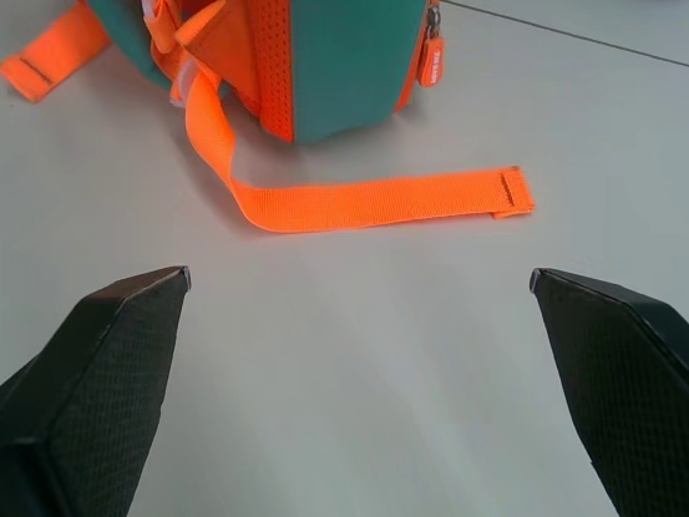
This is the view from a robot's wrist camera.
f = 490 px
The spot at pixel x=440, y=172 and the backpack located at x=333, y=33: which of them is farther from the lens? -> The spot at pixel x=440, y=172 is deeper.
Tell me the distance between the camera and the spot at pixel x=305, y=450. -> Estimated at 16.1cm.
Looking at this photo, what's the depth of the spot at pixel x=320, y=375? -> It's 17.3cm away.
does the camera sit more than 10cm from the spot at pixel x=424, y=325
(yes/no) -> Yes
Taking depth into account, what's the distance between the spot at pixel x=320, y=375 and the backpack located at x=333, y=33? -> roughly 11.9cm
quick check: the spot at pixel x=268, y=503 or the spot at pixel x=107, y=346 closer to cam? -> That's the spot at pixel x=107, y=346.
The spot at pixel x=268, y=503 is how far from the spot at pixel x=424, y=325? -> I get 8.0cm.
